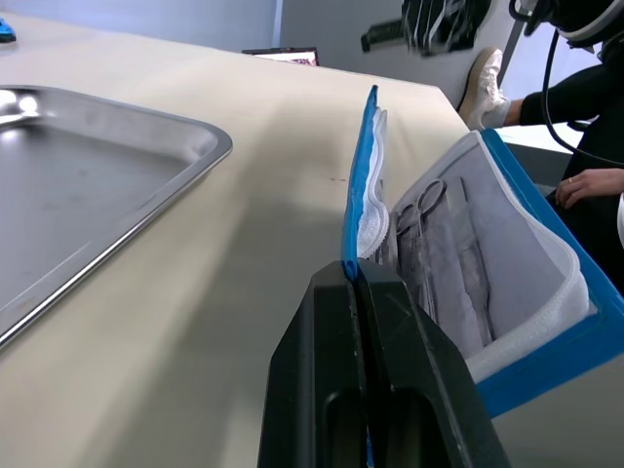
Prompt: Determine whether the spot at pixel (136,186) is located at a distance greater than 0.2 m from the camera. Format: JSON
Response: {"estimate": true}

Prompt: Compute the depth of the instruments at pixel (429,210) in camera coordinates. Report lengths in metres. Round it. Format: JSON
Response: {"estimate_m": 0.19}

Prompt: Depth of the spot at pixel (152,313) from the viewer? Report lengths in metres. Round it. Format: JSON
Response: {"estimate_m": 0.17}

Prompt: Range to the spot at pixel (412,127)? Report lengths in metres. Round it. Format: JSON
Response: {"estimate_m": 0.46}

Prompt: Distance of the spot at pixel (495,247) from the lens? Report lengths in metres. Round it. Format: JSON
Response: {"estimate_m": 0.13}

